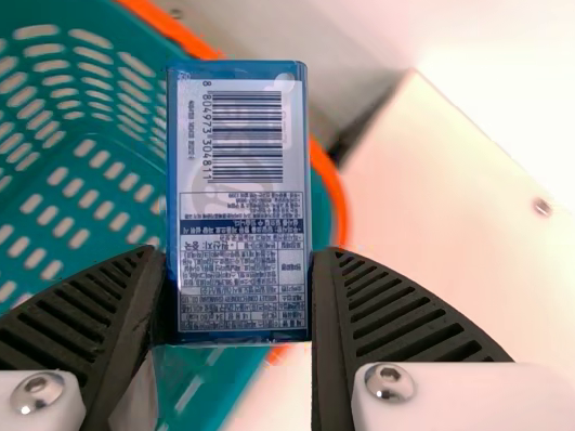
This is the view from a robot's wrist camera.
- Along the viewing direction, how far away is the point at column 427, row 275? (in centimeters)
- About 33.8 centimeters.
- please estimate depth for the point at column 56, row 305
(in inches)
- Close to 3.5 inches.
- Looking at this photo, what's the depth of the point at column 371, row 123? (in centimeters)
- Approximately 35.1 centimeters.
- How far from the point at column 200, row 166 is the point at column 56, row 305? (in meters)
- approx 0.050 meters
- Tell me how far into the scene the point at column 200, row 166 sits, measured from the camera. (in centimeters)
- Estimated at 11.5 centimeters.
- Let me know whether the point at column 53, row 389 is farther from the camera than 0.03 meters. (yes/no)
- Yes
